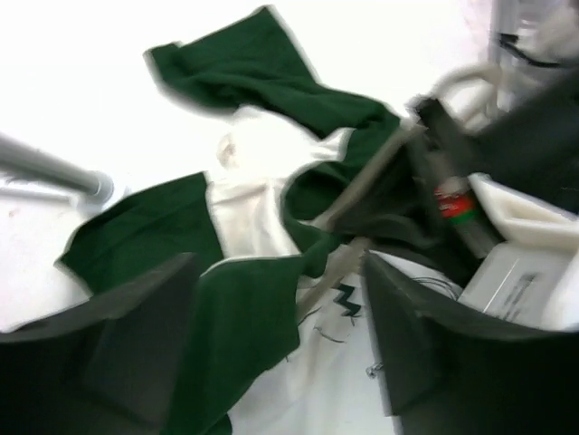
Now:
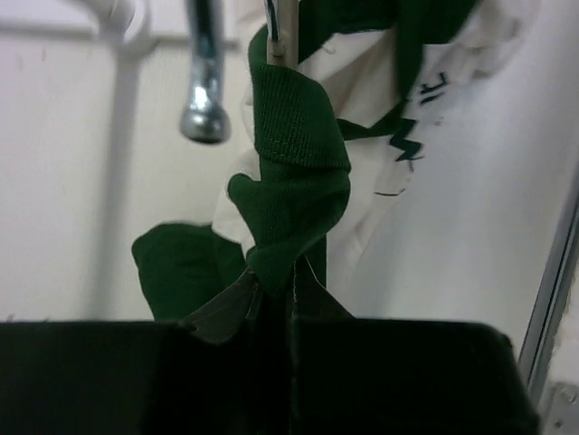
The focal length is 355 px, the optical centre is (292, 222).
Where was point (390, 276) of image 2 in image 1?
[333, 412]
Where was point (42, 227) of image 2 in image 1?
out of view
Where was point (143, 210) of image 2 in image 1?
hidden
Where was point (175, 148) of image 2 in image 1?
hidden
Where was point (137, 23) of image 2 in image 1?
[116, 197]
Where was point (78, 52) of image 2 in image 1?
[50, 211]
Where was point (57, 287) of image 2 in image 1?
out of view
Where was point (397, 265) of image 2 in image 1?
[339, 401]
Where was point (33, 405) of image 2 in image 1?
on the gripper
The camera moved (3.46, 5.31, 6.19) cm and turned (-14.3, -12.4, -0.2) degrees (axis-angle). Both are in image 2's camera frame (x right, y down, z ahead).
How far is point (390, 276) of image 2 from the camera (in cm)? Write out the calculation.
Same point in image 1: (333, 412)
Lens distortion: small
With the camera's turn undone = (333, 412) rotated by (14.3, 12.4, 0.2) degrees = (406, 316)
Disparity in y = 316 − 276 = 40 px
Pixels from centre = 316 − 222 = 94 px
Depth = (focal length × move down − pixels from centre × move ahead) / disparity = (355 × 5.31 − 94 × 6.19) / 40 = (1885.05 − 581.86) / 40 = 1303.19 / 40 = 32.6 cm
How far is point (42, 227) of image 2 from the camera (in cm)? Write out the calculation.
Same point in image 1: out of view, so can't triangulate
Depth ≈ 35.8 cm
